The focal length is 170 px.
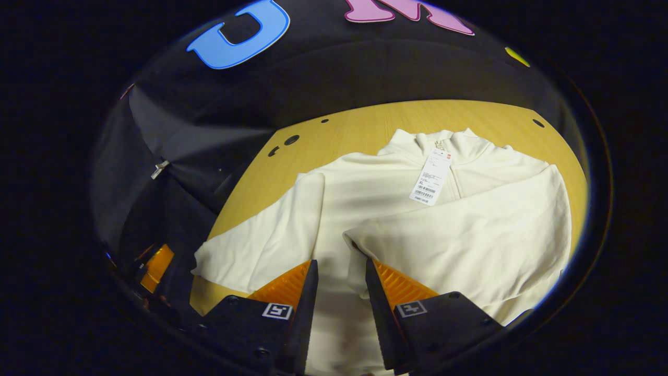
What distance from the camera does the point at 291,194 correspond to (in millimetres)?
324

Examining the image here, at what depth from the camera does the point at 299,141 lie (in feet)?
1.611

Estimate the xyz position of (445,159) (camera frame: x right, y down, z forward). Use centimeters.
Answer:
(19.2, -6.5, 23.8)

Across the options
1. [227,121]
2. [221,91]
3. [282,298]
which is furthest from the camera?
[227,121]

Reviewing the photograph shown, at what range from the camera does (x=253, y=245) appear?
11.05 inches

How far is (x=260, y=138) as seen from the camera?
0.613 m

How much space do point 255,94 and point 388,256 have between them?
23.43 inches

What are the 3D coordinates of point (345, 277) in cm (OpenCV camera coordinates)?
(1.3, 11.9, 18.3)

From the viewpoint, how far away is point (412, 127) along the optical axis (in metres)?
0.344

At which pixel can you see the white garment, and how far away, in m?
[365, 208], 0.247 m

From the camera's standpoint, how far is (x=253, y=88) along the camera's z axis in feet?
1.263

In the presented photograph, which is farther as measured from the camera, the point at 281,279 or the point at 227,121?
the point at 227,121

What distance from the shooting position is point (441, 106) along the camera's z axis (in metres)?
0.365

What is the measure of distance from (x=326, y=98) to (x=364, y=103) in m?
0.124

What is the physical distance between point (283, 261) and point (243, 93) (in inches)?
21.79

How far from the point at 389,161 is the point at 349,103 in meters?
0.326

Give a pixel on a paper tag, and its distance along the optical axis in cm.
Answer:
(430, 177), 23.4 cm

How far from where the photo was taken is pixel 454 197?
197 mm

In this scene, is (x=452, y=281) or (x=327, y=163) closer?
(x=452, y=281)

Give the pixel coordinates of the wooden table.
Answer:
(355,122)
